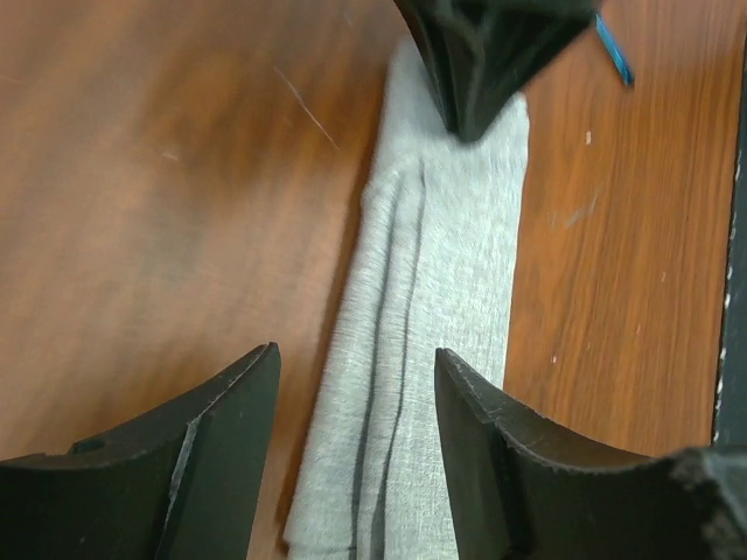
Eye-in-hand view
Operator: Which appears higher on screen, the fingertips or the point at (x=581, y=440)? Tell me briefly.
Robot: The fingertips are higher in the picture.
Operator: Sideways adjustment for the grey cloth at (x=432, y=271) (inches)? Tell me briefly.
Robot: Around 1.3 inches right.
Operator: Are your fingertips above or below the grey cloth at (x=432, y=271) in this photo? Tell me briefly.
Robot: In the photo, the fingertips are below the grey cloth at (x=432, y=271).
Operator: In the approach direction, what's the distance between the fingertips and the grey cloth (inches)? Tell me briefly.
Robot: About 2.5 inches.
